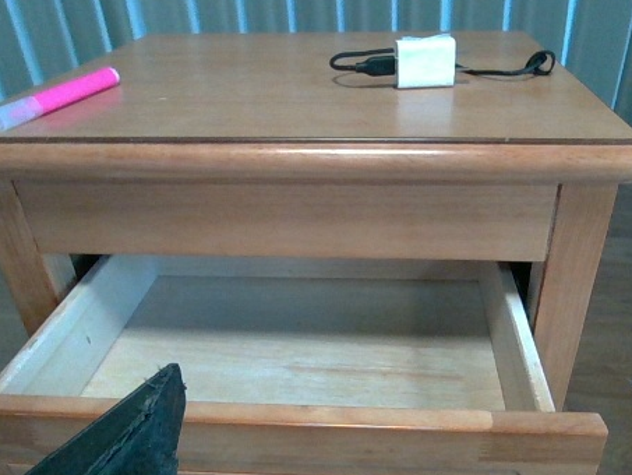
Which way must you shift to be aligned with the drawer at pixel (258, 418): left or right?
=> I'm going with left.
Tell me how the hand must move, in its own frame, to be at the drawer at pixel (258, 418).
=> The gripper should go 5.8 centimetres to the left, 14.4 centimetres down and 12.7 centimetres forward.
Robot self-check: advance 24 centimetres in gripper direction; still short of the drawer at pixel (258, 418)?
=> no
